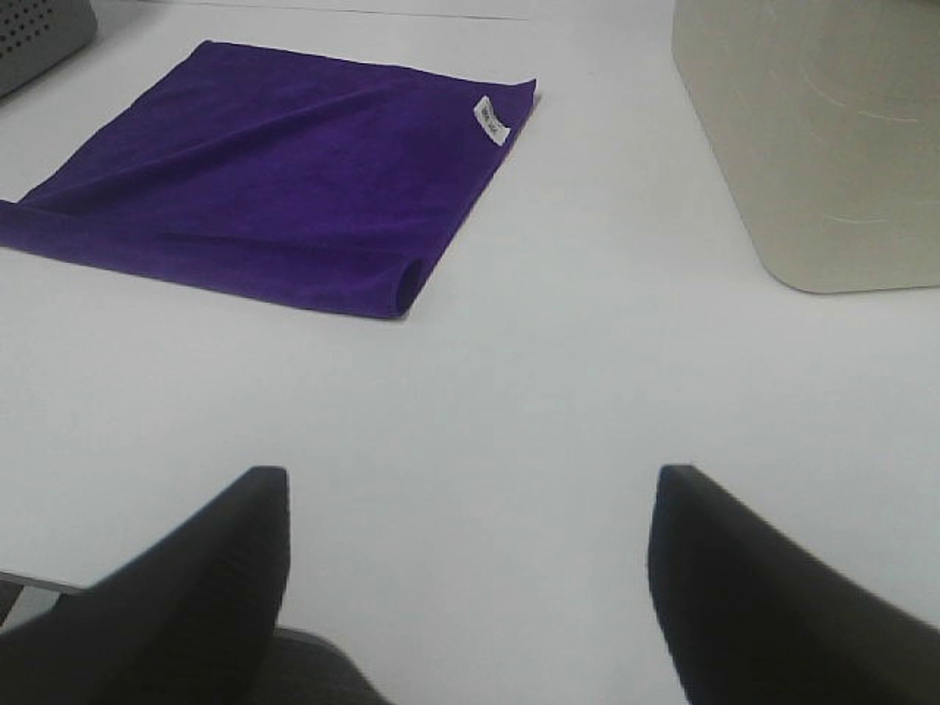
Q: For alignment with the beige bin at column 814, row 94, what lateral step should the arm take? Give it in cm. Leave out the unit. Use signs: + is left.
A: -18.0
Q: If the hand keeps moving straight where it points, how far until the fingertips are level with the beige bin? Give it in cm. Leave out the unit.
A: 28.7
